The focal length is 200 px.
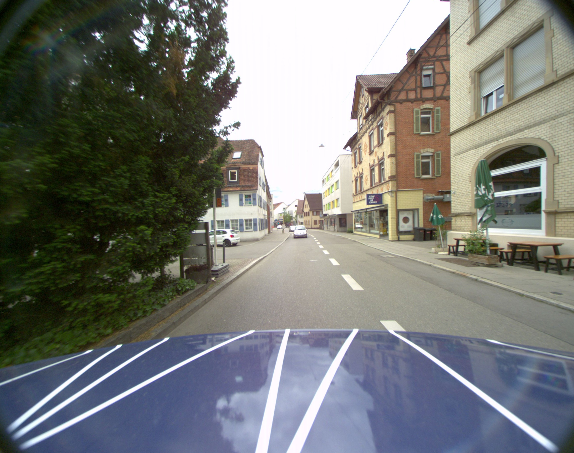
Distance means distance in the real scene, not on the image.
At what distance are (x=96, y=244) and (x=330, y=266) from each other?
23.5ft

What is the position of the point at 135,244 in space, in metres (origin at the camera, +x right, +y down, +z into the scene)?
(-2.02, 0.21, 2.67)

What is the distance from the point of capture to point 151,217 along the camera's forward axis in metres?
2.57

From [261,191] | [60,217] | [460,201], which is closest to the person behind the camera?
[60,217]

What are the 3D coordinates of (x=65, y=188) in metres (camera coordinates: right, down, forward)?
(-2.12, -0.39, 1.92)

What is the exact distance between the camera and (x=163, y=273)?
3.20 metres

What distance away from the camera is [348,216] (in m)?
32.5

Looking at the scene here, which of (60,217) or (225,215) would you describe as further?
(225,215)

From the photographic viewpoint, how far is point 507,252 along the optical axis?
7183 mm

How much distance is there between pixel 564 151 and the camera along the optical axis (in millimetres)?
5737

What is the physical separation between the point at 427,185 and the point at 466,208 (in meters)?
7.17

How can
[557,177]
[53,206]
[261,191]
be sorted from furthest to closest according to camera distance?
[261,191], [557,177], [53,206]

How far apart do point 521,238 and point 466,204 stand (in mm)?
2384

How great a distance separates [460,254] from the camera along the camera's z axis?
9.04 m

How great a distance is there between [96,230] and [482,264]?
30.8ft

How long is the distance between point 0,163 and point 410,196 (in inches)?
703

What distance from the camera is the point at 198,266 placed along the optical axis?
5.16 m

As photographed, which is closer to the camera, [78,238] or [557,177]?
[78,238]

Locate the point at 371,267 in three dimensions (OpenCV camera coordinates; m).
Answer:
(3.30, 1.52, 7.97)

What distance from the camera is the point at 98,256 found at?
2488mm

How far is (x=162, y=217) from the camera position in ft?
8.75

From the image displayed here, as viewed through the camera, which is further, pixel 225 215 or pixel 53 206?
pixel 225 215

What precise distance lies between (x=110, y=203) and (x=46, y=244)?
0.68m
